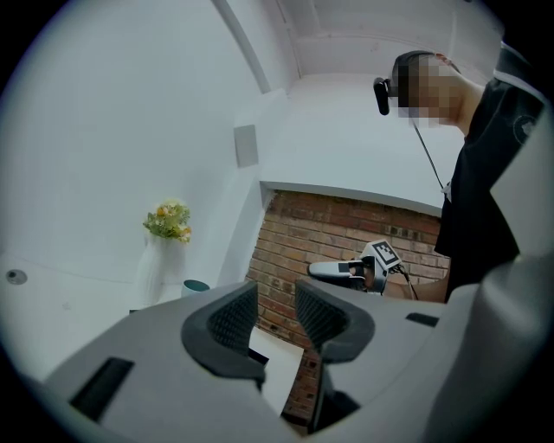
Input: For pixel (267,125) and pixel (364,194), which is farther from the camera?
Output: That's pixel (267,125).
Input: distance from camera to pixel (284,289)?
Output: Somewhere near 59.7 cm.
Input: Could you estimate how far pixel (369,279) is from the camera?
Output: Around 19.9 cm.
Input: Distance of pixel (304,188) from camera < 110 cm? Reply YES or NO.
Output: YES
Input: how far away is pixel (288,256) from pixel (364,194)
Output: roughly 46.9 cm
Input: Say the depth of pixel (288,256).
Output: The depth is 64.7 cm.
